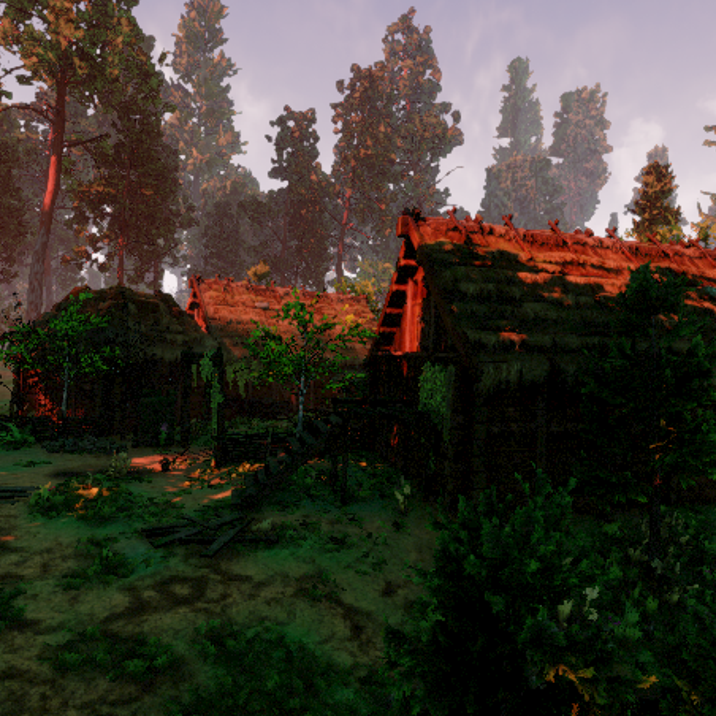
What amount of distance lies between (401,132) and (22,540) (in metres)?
71.6

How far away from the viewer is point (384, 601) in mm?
8627

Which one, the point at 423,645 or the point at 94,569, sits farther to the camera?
the point at 94,569

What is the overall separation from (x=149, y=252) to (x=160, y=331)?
42477 millimetres

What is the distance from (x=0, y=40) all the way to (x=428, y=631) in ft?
205

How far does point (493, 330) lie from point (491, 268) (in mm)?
2662

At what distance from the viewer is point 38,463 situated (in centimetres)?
1585

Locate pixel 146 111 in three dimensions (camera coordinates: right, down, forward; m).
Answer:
(-23.93, -28.15, 58.53)

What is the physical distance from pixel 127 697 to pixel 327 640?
2.67m

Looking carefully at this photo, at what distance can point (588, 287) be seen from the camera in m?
14.4

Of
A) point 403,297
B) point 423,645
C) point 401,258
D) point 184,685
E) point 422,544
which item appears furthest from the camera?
point 403,297

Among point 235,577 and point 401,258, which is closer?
point 235,577

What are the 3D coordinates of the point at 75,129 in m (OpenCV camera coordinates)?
(-38.19, -31.18, 70.19)

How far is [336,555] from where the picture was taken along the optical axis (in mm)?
9817

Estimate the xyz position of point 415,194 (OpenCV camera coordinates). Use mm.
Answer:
(8589, -23981, 73254)

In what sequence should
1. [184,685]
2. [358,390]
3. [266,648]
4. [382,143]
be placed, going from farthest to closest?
[382,143] → [358,390] → [266,648] → [184,685]

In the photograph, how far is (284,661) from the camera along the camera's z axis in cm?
686

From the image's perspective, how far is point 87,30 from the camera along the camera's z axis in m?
51.5

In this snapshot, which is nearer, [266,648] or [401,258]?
[266,648]

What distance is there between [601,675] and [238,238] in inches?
2740

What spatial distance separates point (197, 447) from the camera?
63.8 ft

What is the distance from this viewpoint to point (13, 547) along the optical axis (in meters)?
9.60

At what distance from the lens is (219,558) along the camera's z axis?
930 centimetres
